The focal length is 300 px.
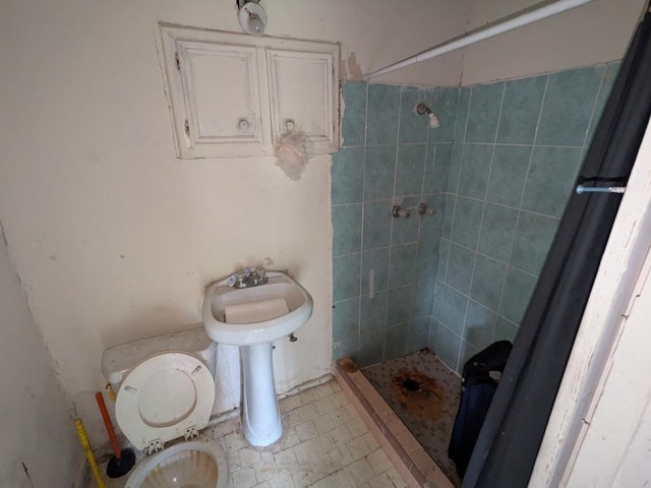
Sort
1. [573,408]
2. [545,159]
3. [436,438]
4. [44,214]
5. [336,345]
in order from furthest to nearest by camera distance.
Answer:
[336,345]
[436,438]
[545,159]
[44,214]
[573,408]

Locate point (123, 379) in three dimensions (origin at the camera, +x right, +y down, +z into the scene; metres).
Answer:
(-0.79, 0.53, 1.17)

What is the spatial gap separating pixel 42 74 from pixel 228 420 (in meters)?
1.70

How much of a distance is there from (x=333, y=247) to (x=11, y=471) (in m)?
1.39

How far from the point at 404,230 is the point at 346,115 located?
0.74m

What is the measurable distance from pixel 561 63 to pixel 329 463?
2.01 metres

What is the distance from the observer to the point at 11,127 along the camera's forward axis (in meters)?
1.00

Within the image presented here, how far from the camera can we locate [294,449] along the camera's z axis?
1470mm

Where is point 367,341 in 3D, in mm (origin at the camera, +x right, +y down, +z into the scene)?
(273, 629, 1942)

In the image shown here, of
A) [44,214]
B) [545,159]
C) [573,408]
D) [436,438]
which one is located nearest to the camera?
[573,408]

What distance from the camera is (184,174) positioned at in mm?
1252

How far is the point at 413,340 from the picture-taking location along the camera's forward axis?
2.12 metres

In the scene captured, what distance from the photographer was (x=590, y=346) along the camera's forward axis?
1.87ft

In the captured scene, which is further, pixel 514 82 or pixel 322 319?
pixel 322 319

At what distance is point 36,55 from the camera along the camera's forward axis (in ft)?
3.21

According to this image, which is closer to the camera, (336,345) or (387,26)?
(387,26)

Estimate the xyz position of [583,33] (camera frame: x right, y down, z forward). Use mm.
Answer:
(975, -798, 1135)

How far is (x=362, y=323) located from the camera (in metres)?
1.88

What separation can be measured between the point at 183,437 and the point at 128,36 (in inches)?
65.6

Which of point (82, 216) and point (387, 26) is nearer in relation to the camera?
point (82, 216)

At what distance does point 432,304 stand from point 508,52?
58.5 inches

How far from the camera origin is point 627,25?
1028 mm

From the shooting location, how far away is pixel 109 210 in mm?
1188
